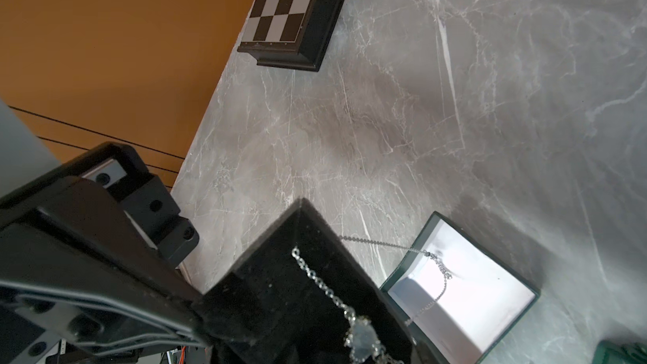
**Of the two objects the chessboard seen at [290, 21] and the dark green jewelry box seen at [417, 245], which is at the smaller distance from the gripper's fingertips?**
The dark green jewelry box

**Would the black velvet insert seen at [264, 311] need to travel left to come in line with the gripper, which stays still? (yes/no)**
No

**Is the dark green jewelry box seen at [417, 245] at a smaller or larger distance from the camera than the black velvet insert seen at [264, 311]? Say closer or farther.**
Farther

**Which vertical direction in the image leads the gripper away from the black velvet insert seen at [264, 311]?**
Down

